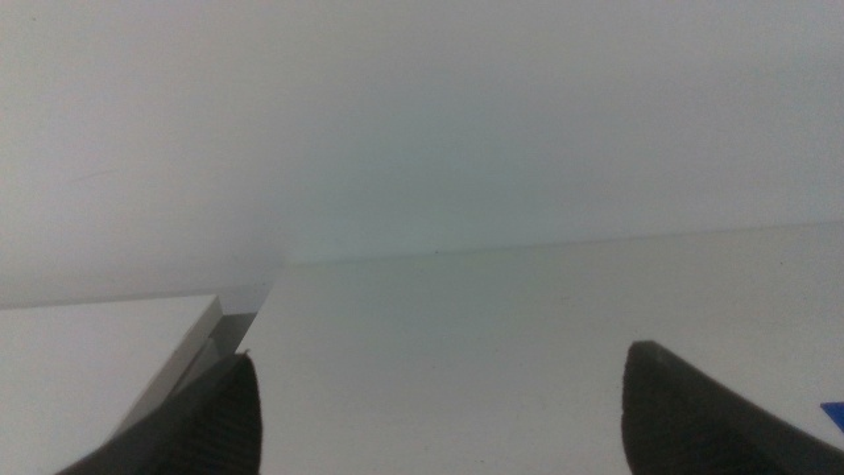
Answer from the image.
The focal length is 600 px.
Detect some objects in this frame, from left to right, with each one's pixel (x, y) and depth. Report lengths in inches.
- white table: [73, 378]; 20.0 in
- white table: [512, 362]; 18.3 in

